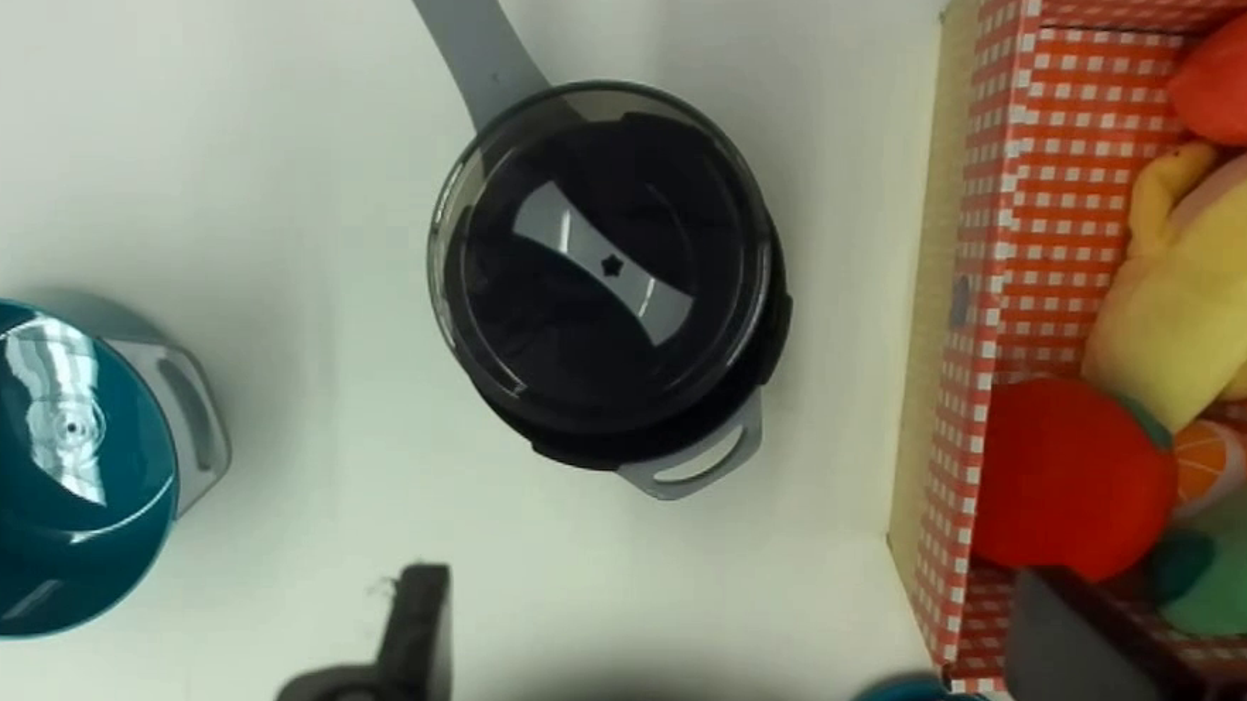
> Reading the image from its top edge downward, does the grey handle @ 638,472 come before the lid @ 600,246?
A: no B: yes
A: no
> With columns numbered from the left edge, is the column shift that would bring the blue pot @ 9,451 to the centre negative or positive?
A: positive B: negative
A: positive
